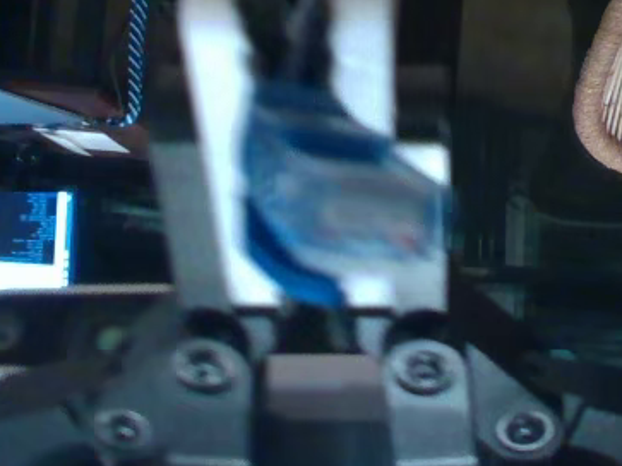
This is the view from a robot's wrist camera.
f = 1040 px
The estimated depth of the point at (568, 274) from the camera is 2.51 m.
The picture puts the point at (607, 59) at a depth of 1.77 m.
The point at (576, 100) and the point at (511, 276) are 0.79 m apart.
Between the point at (451, 43) and the point at (576, 100), the one that lies farther from the camera is the point at (451, 43).
The camera sees the point at (492, 96) at a depth of 2.54 m.
From the point at (607, 59) to the point at (492, 96) it is 0.77 m.
Measured point to point, the point at (568, 274) and the point at (556, 143) are 0.33 m apart.
Looking through the camera, the point at (511, 276) is about 2.54 m away.
